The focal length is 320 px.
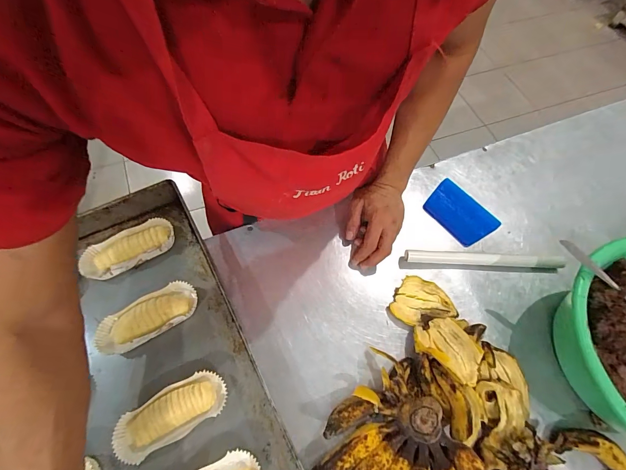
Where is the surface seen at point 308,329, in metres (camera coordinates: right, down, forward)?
(-0.010, 0.150, 0.520)

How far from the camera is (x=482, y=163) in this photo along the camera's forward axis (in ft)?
2.29

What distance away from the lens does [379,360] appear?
1.667 feet

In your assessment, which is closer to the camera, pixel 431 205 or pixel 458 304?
pixel 458 304

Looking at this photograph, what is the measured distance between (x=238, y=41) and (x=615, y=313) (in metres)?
0.57

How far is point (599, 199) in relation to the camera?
692 mm

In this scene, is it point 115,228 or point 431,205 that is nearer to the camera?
point 115,228

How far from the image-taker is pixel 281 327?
51.7 cm

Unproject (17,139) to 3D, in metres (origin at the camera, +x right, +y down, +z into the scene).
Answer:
(-0.178, -0.058, 0.186)

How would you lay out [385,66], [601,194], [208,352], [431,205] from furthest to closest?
[601,194] > [431,205] > [208,352] > [385,66]

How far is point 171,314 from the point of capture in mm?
480

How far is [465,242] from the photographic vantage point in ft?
2.00

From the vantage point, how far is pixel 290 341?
0.51 meters

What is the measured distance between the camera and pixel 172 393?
1.444 ft

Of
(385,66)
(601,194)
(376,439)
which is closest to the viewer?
(385,66)

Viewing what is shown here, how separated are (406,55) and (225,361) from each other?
0.46 m

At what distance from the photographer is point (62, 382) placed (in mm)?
310

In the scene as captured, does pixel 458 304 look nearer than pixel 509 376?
No

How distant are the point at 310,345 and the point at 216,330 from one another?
149 millimetres

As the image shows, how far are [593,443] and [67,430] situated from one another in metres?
0.64

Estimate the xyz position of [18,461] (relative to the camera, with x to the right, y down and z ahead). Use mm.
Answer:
(-266, 204, 286)

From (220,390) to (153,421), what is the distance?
0.09 m

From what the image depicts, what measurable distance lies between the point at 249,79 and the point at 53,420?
351 mm
